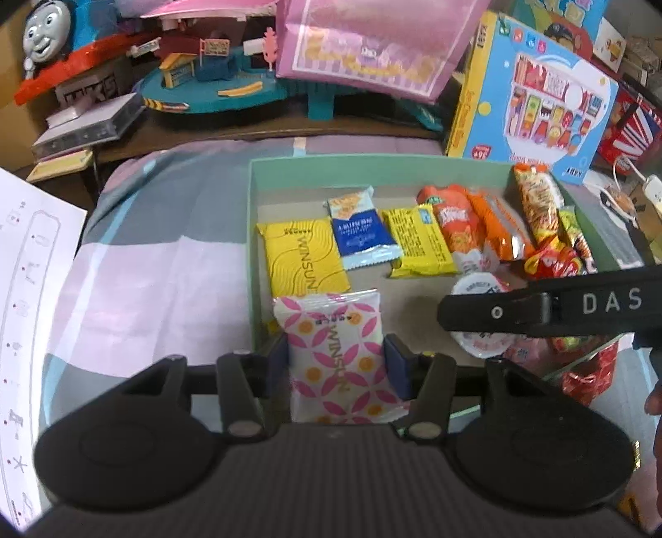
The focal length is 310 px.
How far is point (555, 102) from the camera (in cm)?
32.2
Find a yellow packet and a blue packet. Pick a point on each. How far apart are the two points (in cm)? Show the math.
Yellow packet: at (304, 258), depth ≈ 23.9 cm
Blue packet: at (360, 233), depth ≈ 26.3 cm
Offset across the image ≈ 5.1 cm
Depth offset = 26.3 - 23.9 = 2.4 cm
Straight-line distance = √(offset across the image² + depth offset²) = √(5.1² + 2.4²) = 5.6 cm
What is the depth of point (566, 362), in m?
0.199
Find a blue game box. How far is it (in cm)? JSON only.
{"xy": [533, 99], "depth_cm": 32.2}
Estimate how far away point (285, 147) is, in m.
0.366
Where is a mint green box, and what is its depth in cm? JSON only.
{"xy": [372, 162], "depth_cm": 28.6}
